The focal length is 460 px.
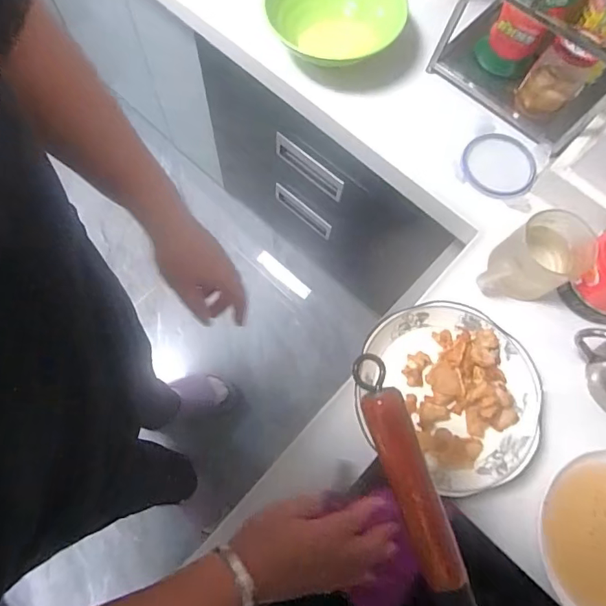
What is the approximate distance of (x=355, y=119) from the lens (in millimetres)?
681

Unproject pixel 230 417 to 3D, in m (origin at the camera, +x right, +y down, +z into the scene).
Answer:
(-0.212, 0.317, 1.332)

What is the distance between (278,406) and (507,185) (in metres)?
0.912

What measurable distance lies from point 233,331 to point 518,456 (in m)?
1.017

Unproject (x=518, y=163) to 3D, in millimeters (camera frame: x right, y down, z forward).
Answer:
(292, -193, 639)

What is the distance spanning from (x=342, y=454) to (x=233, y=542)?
0.143 meters

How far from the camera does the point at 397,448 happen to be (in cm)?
35.2

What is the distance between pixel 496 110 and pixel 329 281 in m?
0.833

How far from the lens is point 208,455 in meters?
1.274

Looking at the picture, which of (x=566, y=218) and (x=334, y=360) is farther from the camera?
(x=334, y=360)

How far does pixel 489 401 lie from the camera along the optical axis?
0.521m

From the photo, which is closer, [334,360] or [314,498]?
[314,498]

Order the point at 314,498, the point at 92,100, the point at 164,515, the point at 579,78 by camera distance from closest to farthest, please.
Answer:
the point at 92,100 < the point at 314,498 < the point at 579,78 < the point at 164,515

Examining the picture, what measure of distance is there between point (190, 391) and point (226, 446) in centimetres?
17.8

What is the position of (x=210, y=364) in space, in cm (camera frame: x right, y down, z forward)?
(-28.5, 18.0, 141.0)

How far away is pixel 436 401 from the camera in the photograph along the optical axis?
53.2 cm

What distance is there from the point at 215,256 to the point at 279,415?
3.046ft

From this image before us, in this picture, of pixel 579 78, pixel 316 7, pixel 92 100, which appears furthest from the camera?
pixel 316 7

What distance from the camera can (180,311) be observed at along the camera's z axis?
137.1 cm

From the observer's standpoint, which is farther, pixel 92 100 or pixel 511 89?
pixel 511 89

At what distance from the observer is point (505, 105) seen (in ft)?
2.161

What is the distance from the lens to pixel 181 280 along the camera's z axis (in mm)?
474

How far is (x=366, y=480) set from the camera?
0.514 meters
